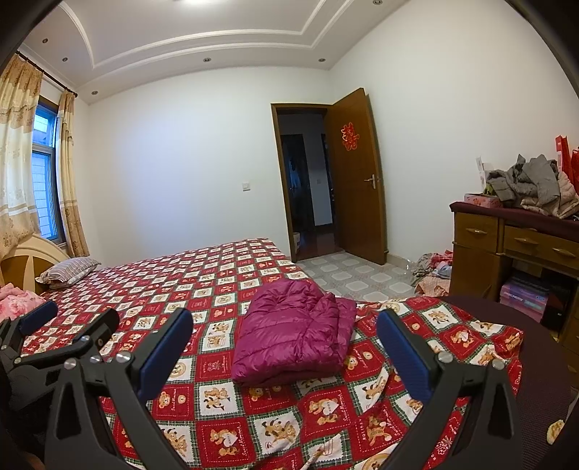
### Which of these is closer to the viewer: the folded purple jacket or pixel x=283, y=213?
The folded purple jacket.

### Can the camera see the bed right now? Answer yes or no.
Yes.

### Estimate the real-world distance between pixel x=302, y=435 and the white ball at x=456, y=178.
There isn't a white ball in this view.

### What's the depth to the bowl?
I can't tell, because I don't see any bowl.

